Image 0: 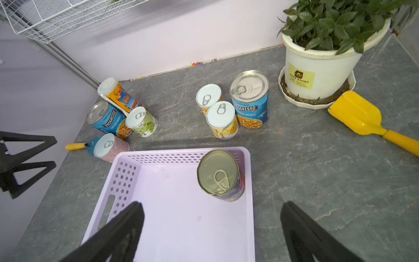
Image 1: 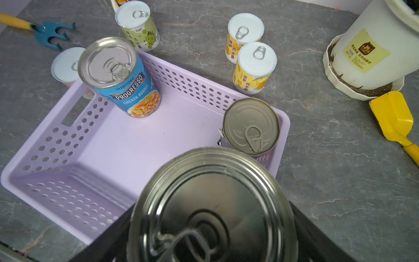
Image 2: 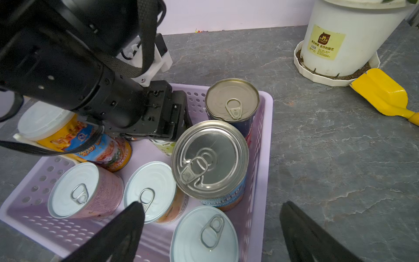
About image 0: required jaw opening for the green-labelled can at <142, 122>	9.5 centimetres.
